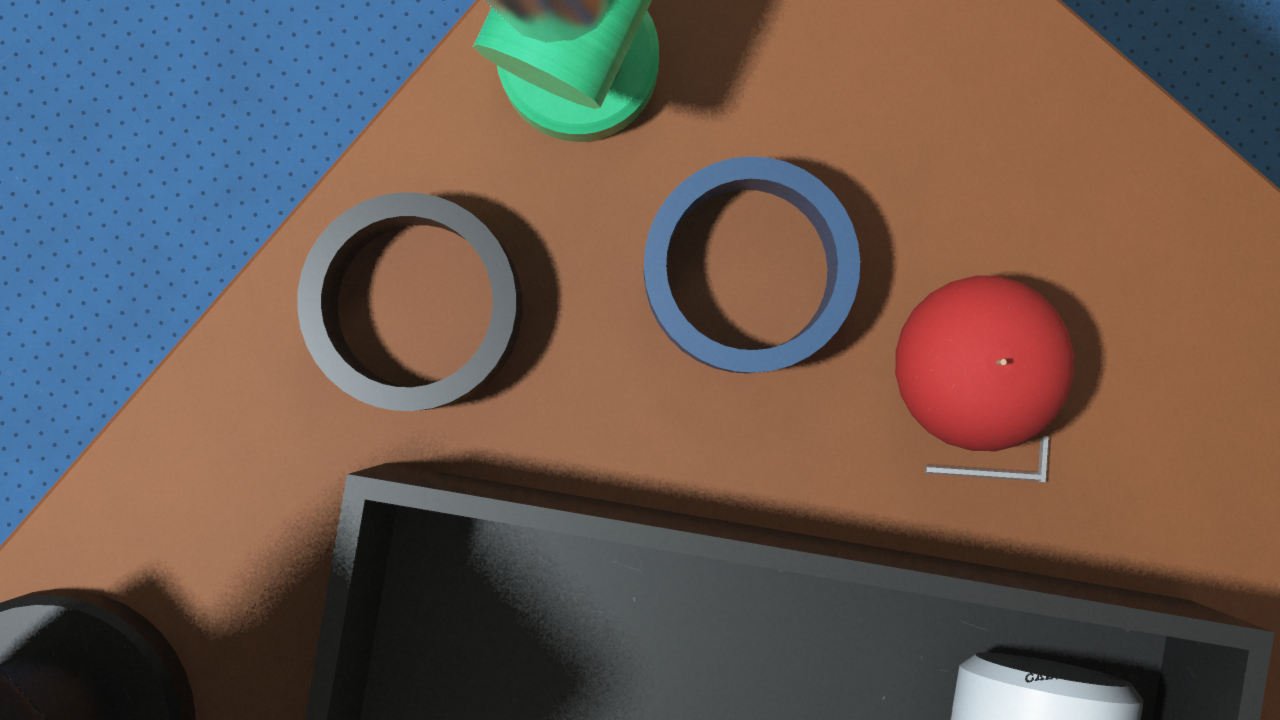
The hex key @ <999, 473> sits 35.3 inches from the camera.
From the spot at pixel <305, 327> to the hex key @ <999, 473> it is 12.8 inches.
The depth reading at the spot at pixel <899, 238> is 35.6 inches.
